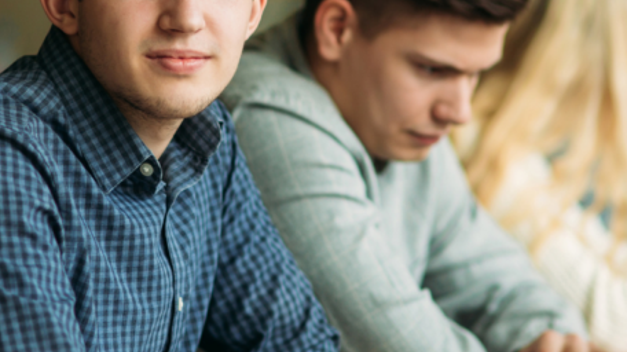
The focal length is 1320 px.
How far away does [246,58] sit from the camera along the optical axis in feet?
5.43

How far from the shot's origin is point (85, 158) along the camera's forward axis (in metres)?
1.18

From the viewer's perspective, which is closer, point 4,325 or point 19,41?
point 4,325

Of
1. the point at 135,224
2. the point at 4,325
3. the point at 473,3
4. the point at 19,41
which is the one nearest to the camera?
the point at 4,325

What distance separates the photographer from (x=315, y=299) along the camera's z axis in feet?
4.75

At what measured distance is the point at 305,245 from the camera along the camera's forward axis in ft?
4.96

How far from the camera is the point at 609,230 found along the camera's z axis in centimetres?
222

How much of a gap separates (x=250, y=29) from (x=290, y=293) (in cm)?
30

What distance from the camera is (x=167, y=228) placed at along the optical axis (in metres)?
1.26

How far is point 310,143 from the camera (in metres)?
1.54

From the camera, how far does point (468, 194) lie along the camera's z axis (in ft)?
5.99

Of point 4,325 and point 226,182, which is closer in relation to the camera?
point 4,325

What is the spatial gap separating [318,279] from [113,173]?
382mm

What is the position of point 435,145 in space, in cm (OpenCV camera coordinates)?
(16, -4, 171)

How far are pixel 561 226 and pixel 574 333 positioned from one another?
0.38 meters

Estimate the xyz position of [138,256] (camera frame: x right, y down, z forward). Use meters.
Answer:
(-0.16, 0.07, 1.22)

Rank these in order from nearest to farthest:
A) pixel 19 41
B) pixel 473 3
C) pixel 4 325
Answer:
1. pixel 4 325
2. pixel 473 3
3. pixel 19 41

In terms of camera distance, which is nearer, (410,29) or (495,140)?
(410,29)

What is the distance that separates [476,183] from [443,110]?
1.49 feet

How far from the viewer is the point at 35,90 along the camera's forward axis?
46.4 inches

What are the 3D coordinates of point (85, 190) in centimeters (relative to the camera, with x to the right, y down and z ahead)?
(-20, 1, 117)

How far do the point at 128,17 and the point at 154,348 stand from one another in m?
0.32

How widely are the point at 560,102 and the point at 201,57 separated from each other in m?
1.03
